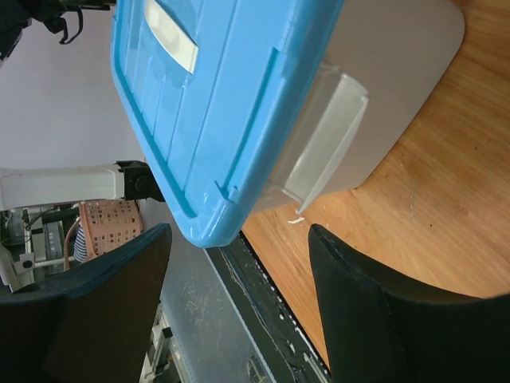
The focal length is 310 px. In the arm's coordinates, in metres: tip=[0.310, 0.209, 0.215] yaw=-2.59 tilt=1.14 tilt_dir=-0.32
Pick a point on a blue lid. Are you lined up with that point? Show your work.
Blue lid: at (213, 123)
Where the gripper would land if lowered vertically: (432, 199)
Offset right in the image ≈ -0.058 m
Offset up in the image ≈ 0.057 m
Image right, in the arm's axes = (cos(yaw), sin(yaw)) = (cos(-2.59), sin(-2.59)) = (-0.852, -0.524)
Image up, in the arm's axes = (-sin(yaw), cos(yaw)) = (0.524, -0.852)
Move = offset right * image right + offset up * image up = -0.058 * (-0.852, -0.524) + 0.057 * (0.524, -0.852) = (0.079, -0.018) m
New position = tip + move = (0.310, 0.209) + (0.079, -0.018) = (0.389, 0.191) m
Distance to move = sqrt(0.079^2 + (-0.018)^2) = 0.081 m
Lined up (within 0.02 m)? 0.081 >= 0.02, so no
